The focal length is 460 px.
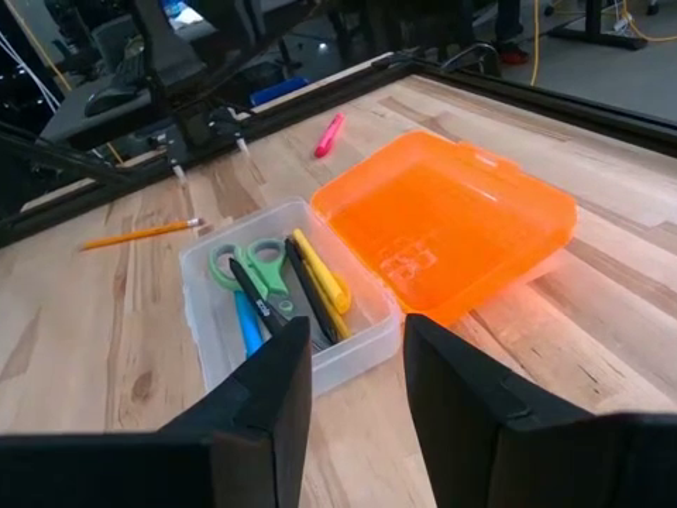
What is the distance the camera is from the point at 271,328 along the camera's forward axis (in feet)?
1.079

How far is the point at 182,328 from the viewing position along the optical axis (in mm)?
391

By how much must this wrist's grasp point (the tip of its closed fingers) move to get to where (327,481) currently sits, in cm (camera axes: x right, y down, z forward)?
(-1.0, 10.6, 13.9)

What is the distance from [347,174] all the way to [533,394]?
404 mm

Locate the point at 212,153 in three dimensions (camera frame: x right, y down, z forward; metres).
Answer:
(-0.199, -0.159, 0.708)

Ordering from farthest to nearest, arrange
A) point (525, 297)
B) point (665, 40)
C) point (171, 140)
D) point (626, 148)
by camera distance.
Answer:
point (665, 40) → point (171, 140) → point (626, 148) → point (525, 297)

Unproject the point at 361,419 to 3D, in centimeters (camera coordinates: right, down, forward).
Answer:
(1.4, 9.9, 27.4)

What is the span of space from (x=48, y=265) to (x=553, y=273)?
0.580 meters

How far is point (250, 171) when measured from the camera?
63.3cm

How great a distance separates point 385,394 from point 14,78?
11.648ft

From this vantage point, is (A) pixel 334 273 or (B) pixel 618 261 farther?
(A) pixel 334 273

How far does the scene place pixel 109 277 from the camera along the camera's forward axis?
1.649 ft

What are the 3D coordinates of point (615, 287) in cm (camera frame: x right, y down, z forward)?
(17.8, 2.1, 30.3)

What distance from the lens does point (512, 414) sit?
0.201 feet

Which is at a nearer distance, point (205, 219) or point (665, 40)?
point (205, 219)

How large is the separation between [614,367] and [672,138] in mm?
246

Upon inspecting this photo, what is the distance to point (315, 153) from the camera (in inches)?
23.94

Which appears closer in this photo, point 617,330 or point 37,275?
point 617,330

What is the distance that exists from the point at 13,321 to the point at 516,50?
11.314 ft

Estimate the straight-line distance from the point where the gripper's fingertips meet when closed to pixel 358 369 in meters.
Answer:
0.190

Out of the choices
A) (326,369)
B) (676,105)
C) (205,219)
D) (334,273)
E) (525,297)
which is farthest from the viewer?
(676,105)

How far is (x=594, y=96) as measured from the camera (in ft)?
7.874

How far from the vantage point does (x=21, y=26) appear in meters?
2.747

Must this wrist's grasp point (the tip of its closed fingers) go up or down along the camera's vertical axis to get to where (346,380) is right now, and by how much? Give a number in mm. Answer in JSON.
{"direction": "down", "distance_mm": 64}

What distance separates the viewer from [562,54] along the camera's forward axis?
2981 millimetres

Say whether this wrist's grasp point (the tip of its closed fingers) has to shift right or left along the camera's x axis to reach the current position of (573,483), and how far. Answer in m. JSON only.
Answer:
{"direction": "right", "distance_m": 0.020}

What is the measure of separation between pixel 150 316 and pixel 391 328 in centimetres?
24.8
